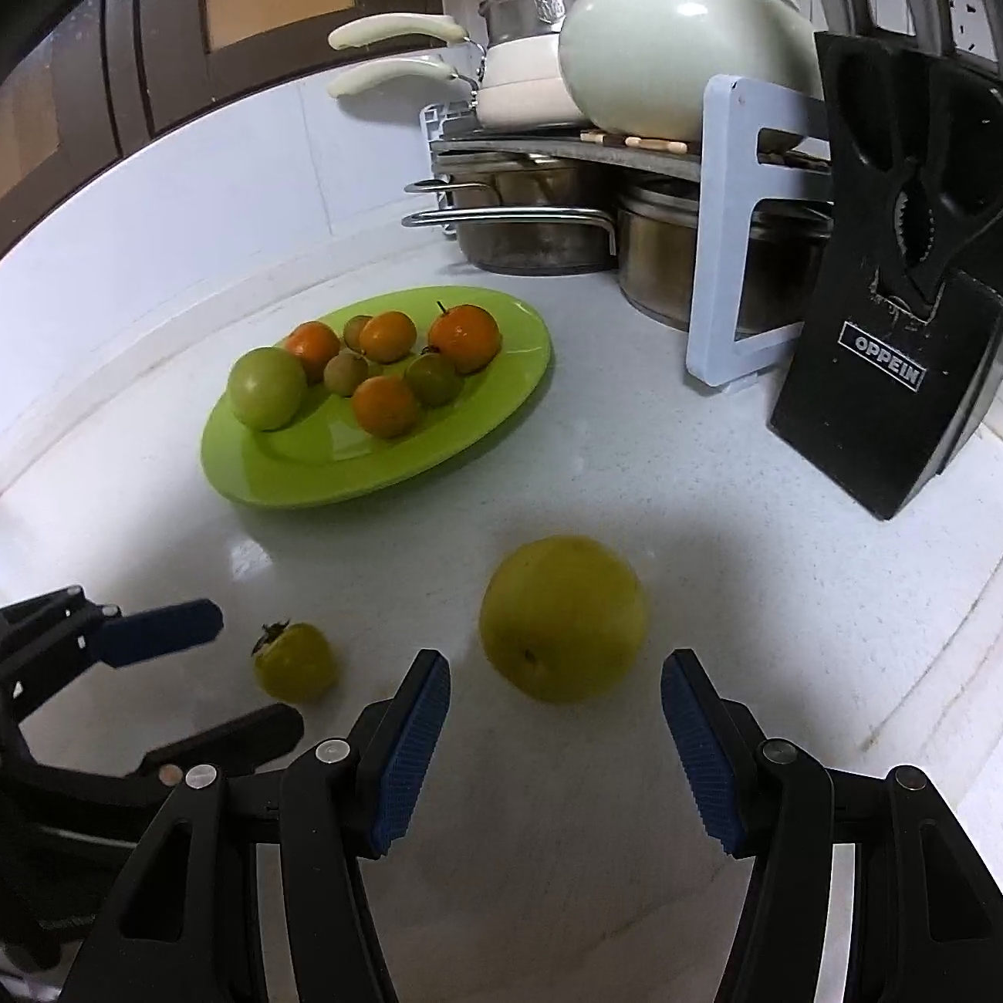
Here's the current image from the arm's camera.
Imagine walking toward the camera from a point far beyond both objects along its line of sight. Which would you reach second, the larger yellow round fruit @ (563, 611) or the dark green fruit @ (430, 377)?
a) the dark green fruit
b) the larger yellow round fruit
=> b
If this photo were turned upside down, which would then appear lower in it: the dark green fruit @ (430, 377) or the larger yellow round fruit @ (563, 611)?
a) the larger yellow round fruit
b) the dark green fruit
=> b
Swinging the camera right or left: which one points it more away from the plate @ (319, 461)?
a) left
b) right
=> b
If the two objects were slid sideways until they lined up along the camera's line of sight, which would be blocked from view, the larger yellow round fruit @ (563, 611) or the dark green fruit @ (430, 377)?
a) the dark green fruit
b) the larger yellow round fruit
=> a
